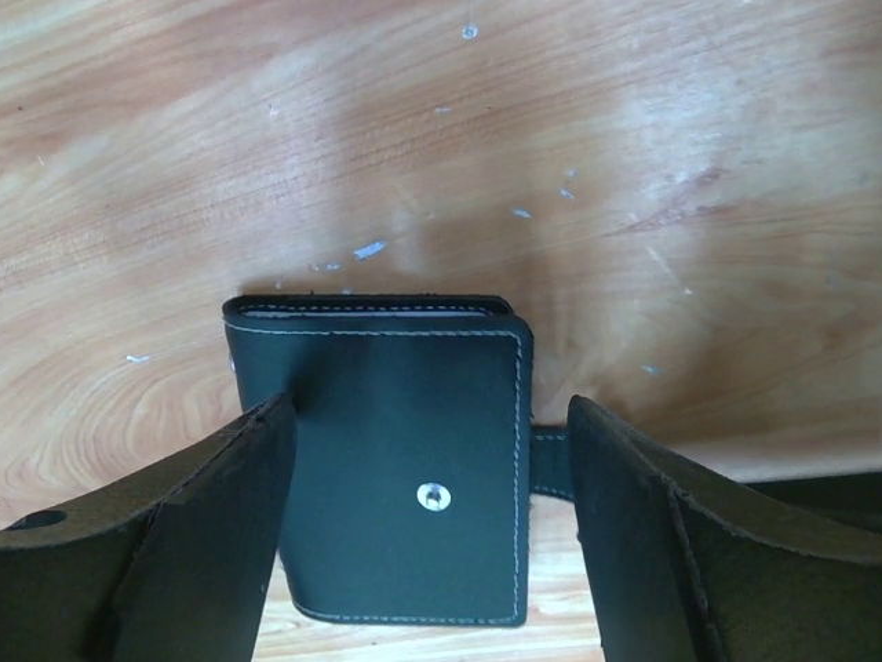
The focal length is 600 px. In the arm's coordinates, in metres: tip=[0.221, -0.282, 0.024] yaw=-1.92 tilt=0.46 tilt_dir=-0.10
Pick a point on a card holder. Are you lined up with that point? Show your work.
Card holder: at (401, 368)
Where the gripper would land: (429, 405)
Gap right in the image ≈ -0.007 m
Gap up in the image ≈ 0.010 m
Image right, in the arm's axes = (cos(yaw), sin(yaw)) = (cos(-1.92), sin(-1.92)) = (-0.342, -0.940)
Image up, in the arm's axes = (-sin(yaw), cos(yaw)) = (0.940, -0.342)
Move = gap right × image right + gap up × image up = -0.007 × (-0.342, -0.940) + 0.010 × (0.940, -0.342) = (0.012, 0.003) m
Goal = tip + move = (0.221, -0.282) + (0.012, 0.003) = (0.233, -0.279) m
Length of the move = √(0.012² + 0.003²) = 0.012 m
Lined up (within 0.02 m)? 0.012 < 0.02, so yes
